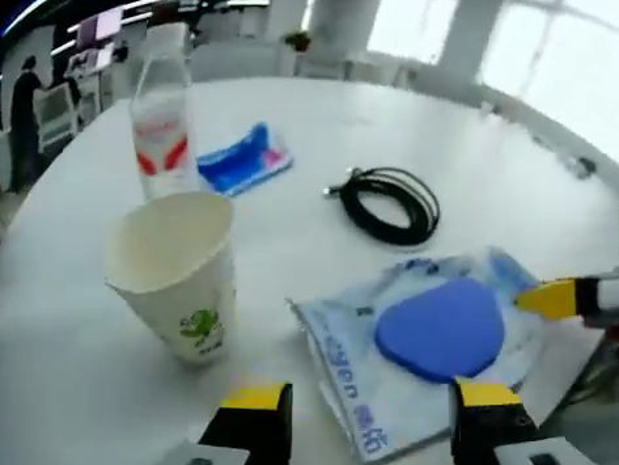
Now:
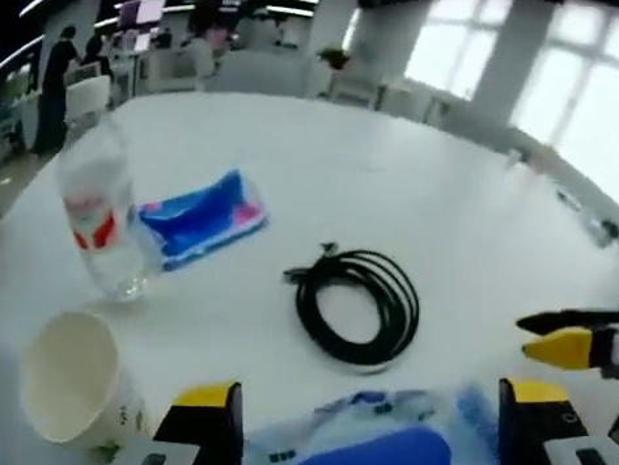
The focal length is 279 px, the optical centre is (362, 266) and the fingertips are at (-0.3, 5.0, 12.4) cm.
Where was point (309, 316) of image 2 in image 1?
[356, 212]
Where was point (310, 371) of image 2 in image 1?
[367, 251]
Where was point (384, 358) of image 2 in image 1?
[421, 237]
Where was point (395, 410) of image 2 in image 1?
[441, 271]
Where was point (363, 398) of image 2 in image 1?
[414, 264]
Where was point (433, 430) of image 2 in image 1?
[476, 281]
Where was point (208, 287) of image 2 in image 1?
[258, 211]
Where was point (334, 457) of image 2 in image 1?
[405, 306]
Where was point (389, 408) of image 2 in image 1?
[436, 268]
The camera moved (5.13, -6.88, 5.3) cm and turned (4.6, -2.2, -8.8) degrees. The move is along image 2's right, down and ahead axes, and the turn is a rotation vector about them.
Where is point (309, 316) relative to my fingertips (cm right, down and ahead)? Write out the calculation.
In image 1: (356, 212)
Lens distortion: small
With the camera's turn undone = (356, 212) rotated by (-4.6, 2.2, 8.8) degrees = (373, 235)
Shift in y = 235 - 316 = -81 px
Pixels from centre = 235 - 266 = -31 px
Depth = (focal length * move down - pixels from centre * move ahead) / shift = (279 * (-6.88) - (-31) * 5.3) / (-81) = (-1919.52 - (-164.3)) / (-81) = -1755.22 / (-81) = 21.7 cm
Right of the camera ≈ -4.3 cm
Down from the camera ≈ 4.0 cm
From the fingertips = (right, down, depth) - fingertips = (-4.3, 4.0, 21.7) - (-0.3, 5.0, 12.4) = (-4.0, -1.0, 9.3) cm
Between the fingers? no
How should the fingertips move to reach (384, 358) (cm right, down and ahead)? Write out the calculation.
In image 1: (421, 237)
Lens distortion: small
With the camera's turn undone = (421, 237) rotated by (-4.6, 2.2, 8.8) degrees = (434, 269)
Shift in y = 269 - 358 = -89 px
Pixels from centre = 269 - 266 = 3 px
Depth = (focal length * move down - pixels from centre * move ahead) / shift = (279 * (-6.88) - 3 * 5.3) / (-89) = (-1919.52 - 15.9) / (-89) = -1935.42 / (-89) = 21.7 cm
Right of the camera ≈ 1.7 cm
Down from the camera ≈ 7.5 cm
From the fingertips = (right, down, depth) - fingertips = (1.7, 7.5, 21.7) - (-0.3, 5.0, 12.4) = (2.0, 2.5, 9.3) cm
Between the fingers? no
